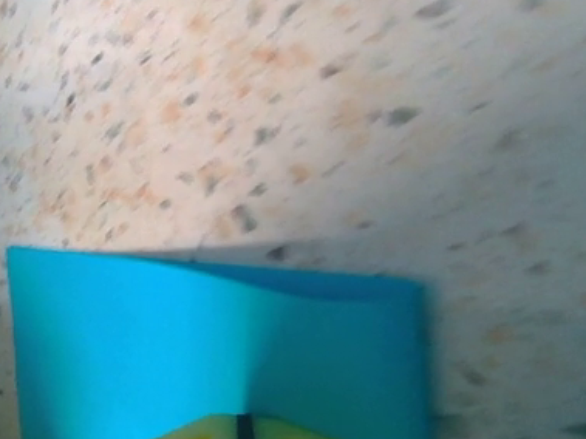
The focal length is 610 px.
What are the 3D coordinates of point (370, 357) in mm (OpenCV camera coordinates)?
(10, 18, 79)

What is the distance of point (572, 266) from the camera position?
0.069m

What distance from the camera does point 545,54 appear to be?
6.8 cm

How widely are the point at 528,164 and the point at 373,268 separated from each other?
23 millimetres

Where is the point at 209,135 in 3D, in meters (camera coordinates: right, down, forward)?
(-0.013, -0.013, 0.094)

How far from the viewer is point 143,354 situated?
0.104 m

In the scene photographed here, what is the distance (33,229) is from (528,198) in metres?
0.094

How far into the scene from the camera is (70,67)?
109 millimetres

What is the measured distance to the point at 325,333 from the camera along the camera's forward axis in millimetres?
82

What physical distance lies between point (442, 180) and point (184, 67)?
1.76 inches

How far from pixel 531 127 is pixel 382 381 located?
0.117 feet

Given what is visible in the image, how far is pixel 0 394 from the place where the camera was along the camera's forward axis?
0.133 meters

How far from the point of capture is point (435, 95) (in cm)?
7.5

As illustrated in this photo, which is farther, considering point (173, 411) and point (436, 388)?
point (173, 411)

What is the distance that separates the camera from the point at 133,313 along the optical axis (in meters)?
0.104

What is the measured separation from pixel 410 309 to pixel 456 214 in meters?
0.013

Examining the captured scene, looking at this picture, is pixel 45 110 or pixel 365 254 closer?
pixel 365 254

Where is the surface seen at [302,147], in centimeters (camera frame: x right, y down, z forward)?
(0.1, -1.0, 8.5)

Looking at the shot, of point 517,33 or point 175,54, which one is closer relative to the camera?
point 517,33

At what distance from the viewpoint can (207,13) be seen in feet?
0.300
